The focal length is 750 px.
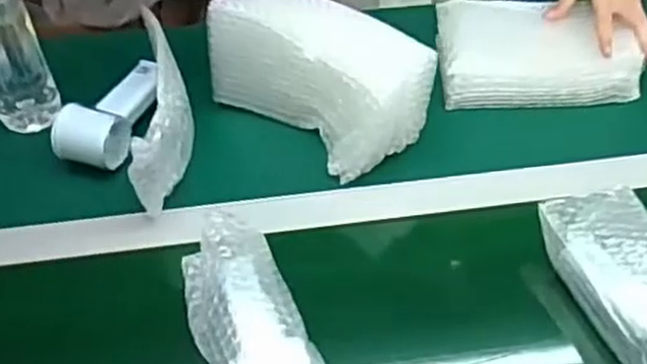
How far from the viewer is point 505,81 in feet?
2.619

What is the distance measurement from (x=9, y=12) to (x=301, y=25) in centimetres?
27.8

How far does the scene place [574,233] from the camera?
646 millimetres

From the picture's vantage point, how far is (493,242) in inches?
33.59

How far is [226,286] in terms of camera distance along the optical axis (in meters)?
0.606

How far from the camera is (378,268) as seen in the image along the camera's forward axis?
844mm

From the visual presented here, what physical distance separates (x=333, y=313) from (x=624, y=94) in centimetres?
39.7

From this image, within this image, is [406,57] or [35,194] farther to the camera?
[35,194]

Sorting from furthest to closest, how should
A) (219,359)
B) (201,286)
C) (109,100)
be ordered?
(109,100) → (201,286) → (219,359)

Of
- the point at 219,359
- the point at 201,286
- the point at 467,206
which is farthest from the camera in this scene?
the point at 467,206

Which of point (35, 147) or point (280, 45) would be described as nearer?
point (280, 45)

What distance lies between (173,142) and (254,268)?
0.153m

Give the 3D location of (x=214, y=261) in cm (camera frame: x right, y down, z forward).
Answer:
(-9.1, 6.7, 62.9)

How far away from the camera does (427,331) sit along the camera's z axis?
2.816ft

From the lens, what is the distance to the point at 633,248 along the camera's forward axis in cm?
61.4

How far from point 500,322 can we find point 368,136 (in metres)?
0.300

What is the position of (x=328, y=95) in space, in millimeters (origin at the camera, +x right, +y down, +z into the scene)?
(5, -84, 741)

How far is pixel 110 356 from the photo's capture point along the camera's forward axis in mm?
1046

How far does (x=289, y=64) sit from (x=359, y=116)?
94 mm

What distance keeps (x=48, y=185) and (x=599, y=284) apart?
0.573 m

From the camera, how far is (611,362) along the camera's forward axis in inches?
24.66

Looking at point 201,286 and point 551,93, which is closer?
point 201,286

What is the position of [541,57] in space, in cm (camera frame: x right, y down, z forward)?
(23.4, -13.3, 80.8)
